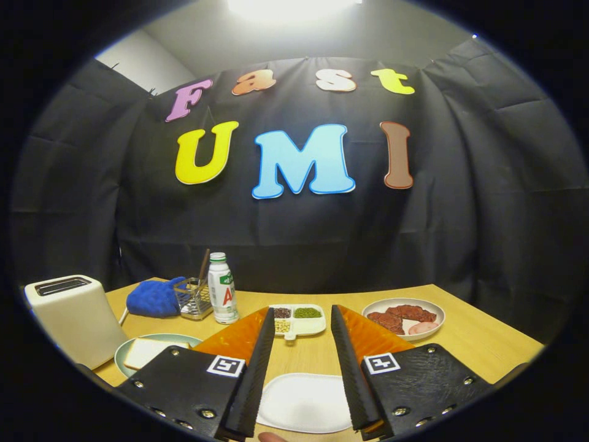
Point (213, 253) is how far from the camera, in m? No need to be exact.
0.44 m.
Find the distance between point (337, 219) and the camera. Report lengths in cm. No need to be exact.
66 cm.
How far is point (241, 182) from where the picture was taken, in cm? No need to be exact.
72 cm.
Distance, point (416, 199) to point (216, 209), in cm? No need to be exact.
75 cm.
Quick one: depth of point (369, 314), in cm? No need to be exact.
41 cm.
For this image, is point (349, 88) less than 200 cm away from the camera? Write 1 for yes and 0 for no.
1
